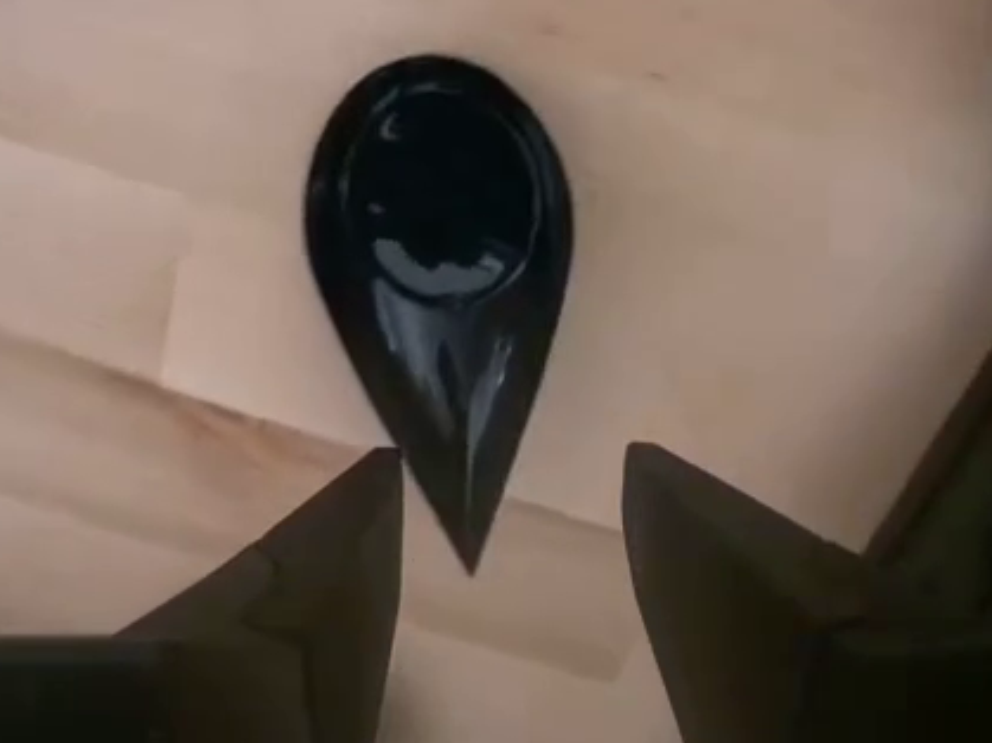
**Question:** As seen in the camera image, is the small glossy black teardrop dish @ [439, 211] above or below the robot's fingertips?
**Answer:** above

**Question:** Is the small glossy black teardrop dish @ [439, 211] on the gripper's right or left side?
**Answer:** left

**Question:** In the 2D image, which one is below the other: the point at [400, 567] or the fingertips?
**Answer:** the point at [400, 567]

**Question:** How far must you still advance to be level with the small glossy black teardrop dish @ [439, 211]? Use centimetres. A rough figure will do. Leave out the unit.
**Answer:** 4

